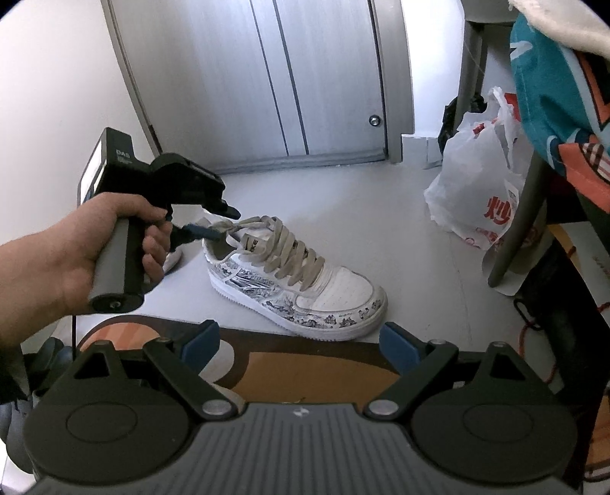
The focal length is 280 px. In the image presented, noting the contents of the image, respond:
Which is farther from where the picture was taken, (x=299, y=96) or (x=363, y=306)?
(x=299, y=96)

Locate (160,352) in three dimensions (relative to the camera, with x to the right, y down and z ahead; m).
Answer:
(-0.046, 0.030, 0.078)

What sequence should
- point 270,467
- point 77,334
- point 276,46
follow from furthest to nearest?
point 276,46, point 77,334, point 270,467

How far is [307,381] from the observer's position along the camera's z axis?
314 millimetres

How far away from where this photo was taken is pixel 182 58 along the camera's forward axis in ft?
1.848

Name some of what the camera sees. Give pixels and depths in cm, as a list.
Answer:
- pale grey floor (343, 198): 59.8 cm
- orange-and-brown patterned mat (324, 369): 32.3 cm

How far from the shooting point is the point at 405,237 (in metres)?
0.474

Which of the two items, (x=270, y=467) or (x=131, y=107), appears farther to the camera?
(x=131, y=107)

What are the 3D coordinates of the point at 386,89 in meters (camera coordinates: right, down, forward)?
(0.184, -0.387, 0.546)

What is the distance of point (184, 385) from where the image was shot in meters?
0.063

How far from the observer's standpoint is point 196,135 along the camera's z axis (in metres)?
0.744

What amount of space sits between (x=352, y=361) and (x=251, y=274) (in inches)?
6.51

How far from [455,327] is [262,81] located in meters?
0.668

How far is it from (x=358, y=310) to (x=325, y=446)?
0.995ft

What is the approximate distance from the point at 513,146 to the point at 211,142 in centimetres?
75.5

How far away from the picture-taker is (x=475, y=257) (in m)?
0.410

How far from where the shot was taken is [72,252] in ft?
0.435

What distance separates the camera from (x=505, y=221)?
357 millimetres
